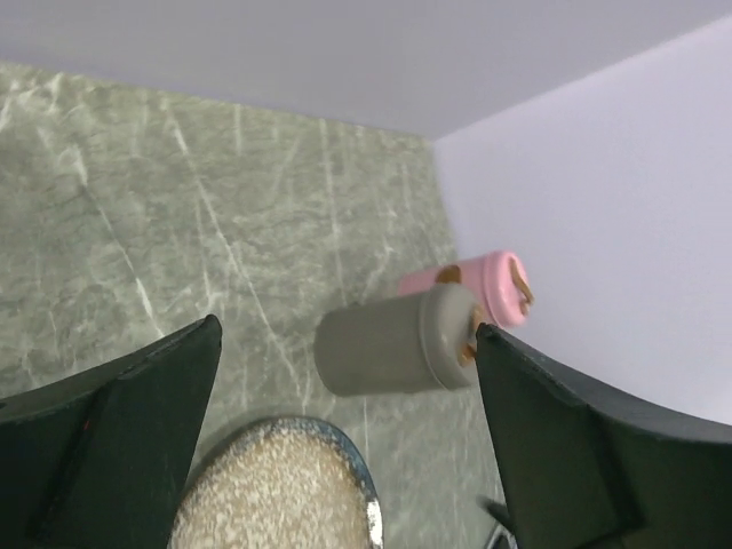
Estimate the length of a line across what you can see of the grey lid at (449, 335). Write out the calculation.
Real span ≈ 10.1 cm
Endpoints: (449, 284), (449, 388)
Apparent span = 388 - 284 = 104 px
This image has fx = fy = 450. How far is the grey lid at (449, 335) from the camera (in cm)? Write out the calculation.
Distance = focal length * real span / apparent span = 450 * 10.1 / 104 = 43.7 cm
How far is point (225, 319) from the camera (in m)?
0.414
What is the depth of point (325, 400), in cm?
49.8
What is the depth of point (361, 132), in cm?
68.7
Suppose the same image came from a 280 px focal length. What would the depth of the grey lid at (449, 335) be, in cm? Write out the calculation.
Distance = focal length * real span / apparent span = 280 * 10.1 / 104 = 27.2 cm
